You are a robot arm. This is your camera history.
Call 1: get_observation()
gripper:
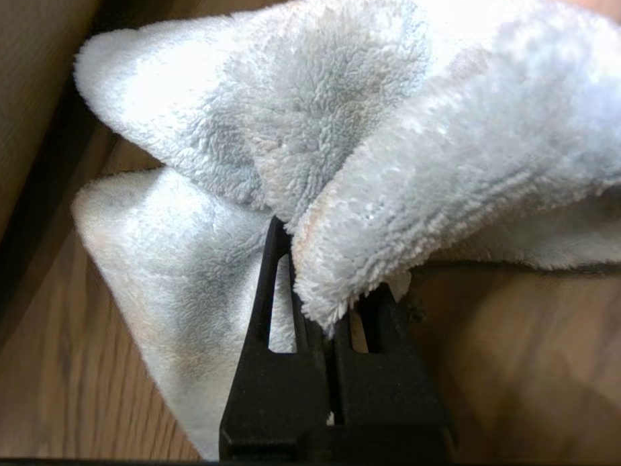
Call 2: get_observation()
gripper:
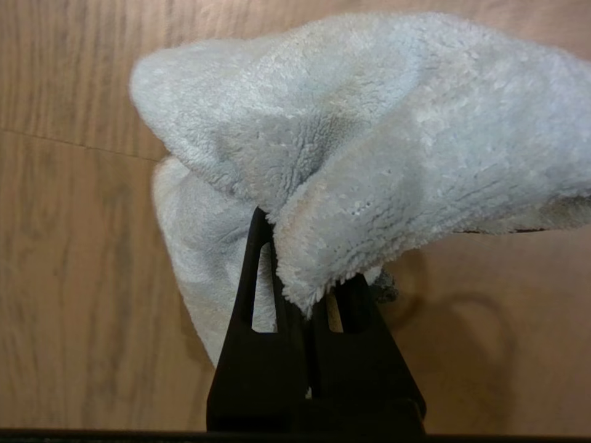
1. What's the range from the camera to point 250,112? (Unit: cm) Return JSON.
{"answer_cm": 10.4}
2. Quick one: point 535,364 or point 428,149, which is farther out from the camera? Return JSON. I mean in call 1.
{"answer": "point 535,364"}
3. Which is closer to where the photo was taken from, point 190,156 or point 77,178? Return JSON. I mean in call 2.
{"answer": "point 190,156"}
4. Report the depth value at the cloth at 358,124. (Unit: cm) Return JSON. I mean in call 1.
{"answer_cm": 10.3}
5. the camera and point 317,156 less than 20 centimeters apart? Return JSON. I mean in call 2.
{"answer": true}
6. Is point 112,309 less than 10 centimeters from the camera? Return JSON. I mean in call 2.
{"answer": false}
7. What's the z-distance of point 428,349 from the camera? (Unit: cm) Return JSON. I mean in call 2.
{"answer_cm": 21.3}
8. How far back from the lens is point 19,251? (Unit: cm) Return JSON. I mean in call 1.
{"answer_cm": 22.0}
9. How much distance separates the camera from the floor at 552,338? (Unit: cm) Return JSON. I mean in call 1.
{"answer_cm": 11.6}
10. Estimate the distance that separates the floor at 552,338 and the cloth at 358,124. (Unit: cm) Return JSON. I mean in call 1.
{"answer_cm": 7.5}
